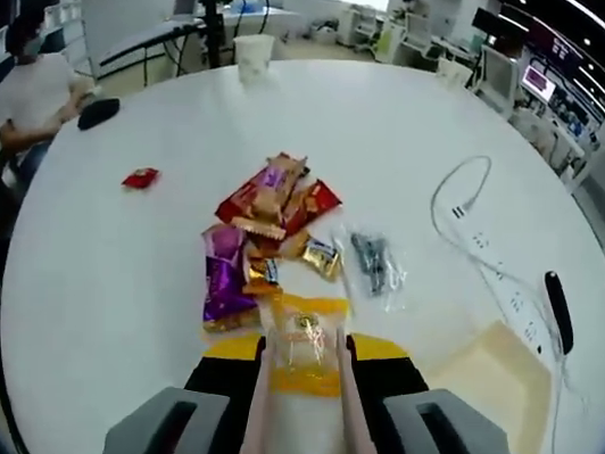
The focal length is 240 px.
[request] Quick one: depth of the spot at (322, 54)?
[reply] 290.1 centimeters
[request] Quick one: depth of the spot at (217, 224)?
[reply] 18.2 centimeters
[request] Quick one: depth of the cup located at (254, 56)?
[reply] 33.1 centimeters
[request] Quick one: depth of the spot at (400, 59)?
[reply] 266.4 centimeters
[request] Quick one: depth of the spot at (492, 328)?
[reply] 13.2 centimeters
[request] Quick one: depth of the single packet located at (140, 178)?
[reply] 20.7 centimeters
